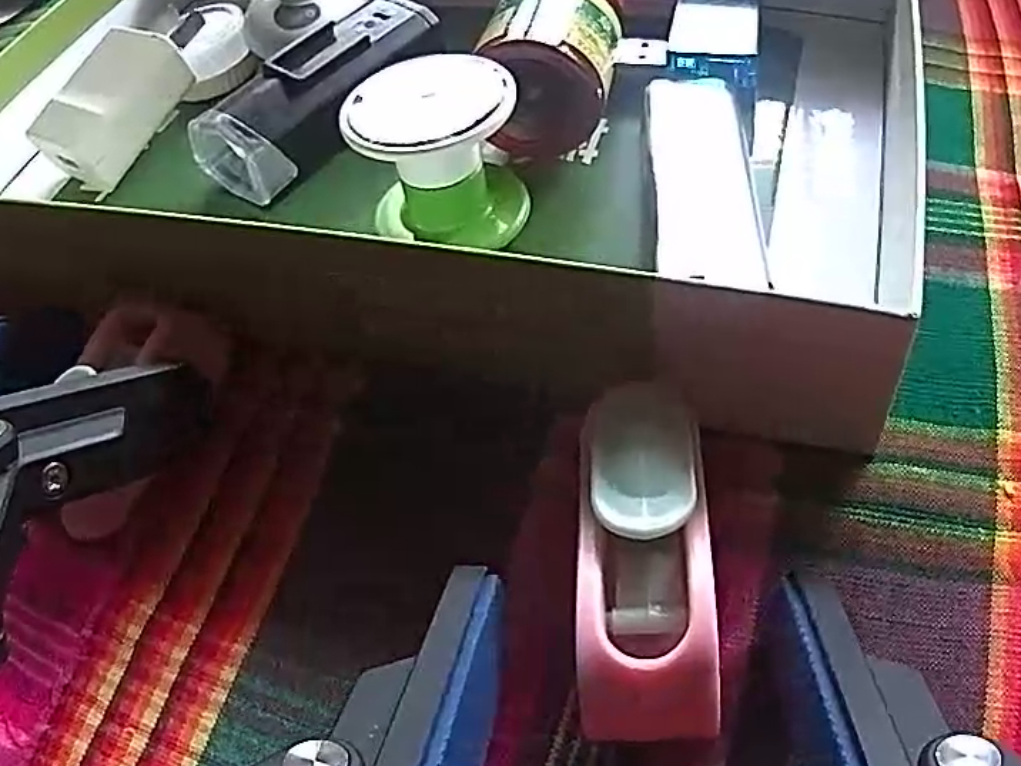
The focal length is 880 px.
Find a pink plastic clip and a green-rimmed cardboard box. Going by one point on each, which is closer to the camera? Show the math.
Pink plastic clip: at (648, 654), depth ~ 10.9 cm
Green-rimmed cardboard box: at (568, 313), depth ~ 13.3 cm
Compare the depths: 10.9 < 13.3
Closer to the camera: pink plastic clip
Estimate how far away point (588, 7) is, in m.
0.185
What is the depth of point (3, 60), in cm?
19.4
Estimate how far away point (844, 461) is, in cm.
14.4
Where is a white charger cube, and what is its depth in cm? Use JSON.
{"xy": [117, 100], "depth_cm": 18.9}
